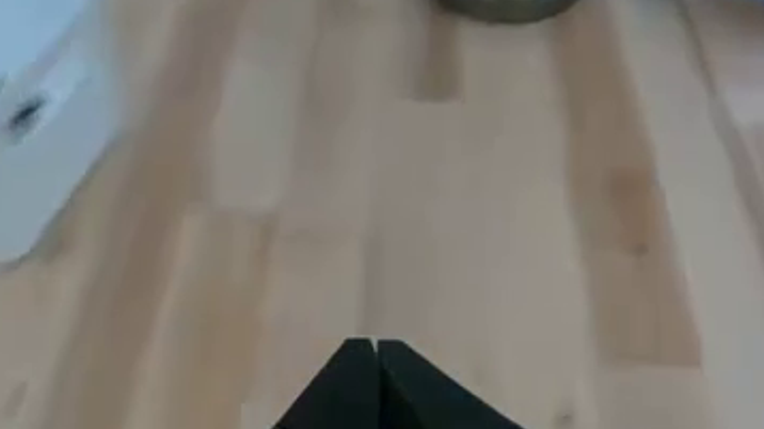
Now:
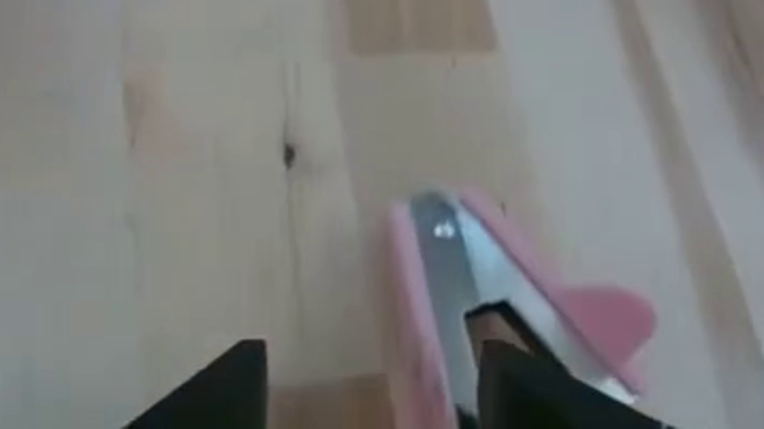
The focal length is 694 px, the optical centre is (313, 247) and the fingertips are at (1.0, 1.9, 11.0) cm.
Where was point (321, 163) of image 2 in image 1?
[583, 427]
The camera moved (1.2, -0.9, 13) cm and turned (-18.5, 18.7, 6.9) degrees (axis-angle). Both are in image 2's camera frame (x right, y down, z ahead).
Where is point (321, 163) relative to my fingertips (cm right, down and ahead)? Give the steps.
In image 1: (583, 427)
Lens distortion: small, but the parallax is too slight for a reliable depth
Depth by eye ≈ 15.1 cm
Right of the camera = (x − centre x) × depth ÷ focal length = (321 − 313) × 15.1 ÷ 694 = 0.2 cm
Down from the camera = (y − centre y) × depth ÷ focal length = (163 − 247) × 15.1 ÷ 694 = -1.8 cm
From the fingertips = (right, down, depth) − fingertips = (0.2, -1.8, 15.1) − (1.0, 1.9, 11.0) = (-0.8, -3.7, 4.1) cm
Between the fingers? no
